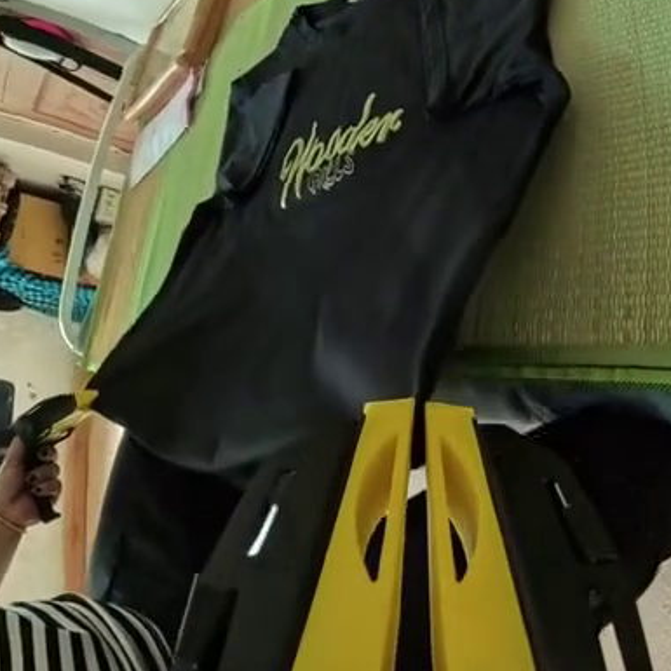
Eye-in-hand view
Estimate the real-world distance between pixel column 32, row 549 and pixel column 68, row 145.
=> They're about 2.47 metres apart.
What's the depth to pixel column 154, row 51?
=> I'd estimate 1.27 metres.
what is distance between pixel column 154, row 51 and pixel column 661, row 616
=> They're about 1.83 metres apart.
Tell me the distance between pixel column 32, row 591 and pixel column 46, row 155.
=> Around 2.65 metres, point to point.
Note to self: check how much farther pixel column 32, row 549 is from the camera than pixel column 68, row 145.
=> About 0.57 metres further away.
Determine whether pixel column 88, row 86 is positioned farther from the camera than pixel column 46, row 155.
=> no
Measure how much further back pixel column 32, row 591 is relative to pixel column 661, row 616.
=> The gap is 2.06 metres.
